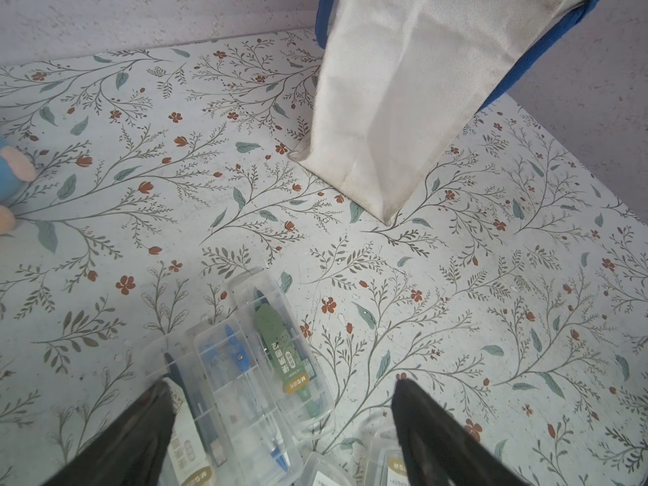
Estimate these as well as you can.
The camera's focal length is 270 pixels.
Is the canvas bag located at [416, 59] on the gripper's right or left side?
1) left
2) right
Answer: 2
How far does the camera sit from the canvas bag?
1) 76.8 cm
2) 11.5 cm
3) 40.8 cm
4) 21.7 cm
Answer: 4
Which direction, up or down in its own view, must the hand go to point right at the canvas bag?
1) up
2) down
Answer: 1
